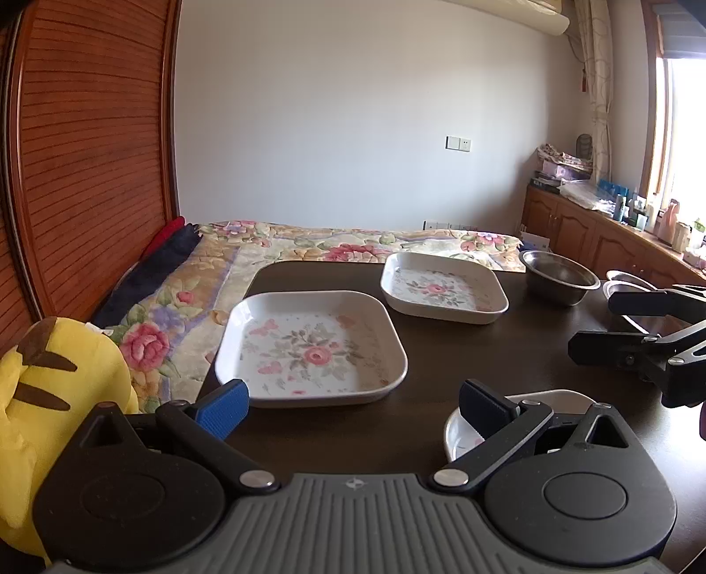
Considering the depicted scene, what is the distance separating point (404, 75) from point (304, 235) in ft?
4.096

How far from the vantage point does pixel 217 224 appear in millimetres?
1222

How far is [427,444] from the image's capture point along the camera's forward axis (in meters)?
0.208

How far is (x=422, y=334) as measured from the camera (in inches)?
12.64

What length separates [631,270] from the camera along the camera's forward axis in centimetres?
116.8

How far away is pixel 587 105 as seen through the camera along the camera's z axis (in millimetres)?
1583

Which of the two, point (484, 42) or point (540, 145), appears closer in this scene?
point (484, 42)

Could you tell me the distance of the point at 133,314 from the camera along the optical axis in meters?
0.600

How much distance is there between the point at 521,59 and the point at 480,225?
127.1 centimetres

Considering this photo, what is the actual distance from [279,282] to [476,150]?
1980 millimetres

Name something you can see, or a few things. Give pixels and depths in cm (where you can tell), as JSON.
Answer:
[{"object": "flowered bedspread", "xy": [308, 243], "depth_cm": 123.0}, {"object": "yellow plush toy", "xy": [53, 384]}]

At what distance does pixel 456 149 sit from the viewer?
187.2 centimetres

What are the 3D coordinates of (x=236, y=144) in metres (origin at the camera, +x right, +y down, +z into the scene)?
(-0.749, -1.020, 1.745)

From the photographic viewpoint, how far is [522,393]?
0.252 meters

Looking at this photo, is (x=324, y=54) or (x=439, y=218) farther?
(x=439, y=218)

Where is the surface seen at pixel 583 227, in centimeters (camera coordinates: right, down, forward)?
(125.3, -46.6, 149.8)

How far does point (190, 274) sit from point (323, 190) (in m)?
1.335

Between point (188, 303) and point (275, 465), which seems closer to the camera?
point (275, 465)
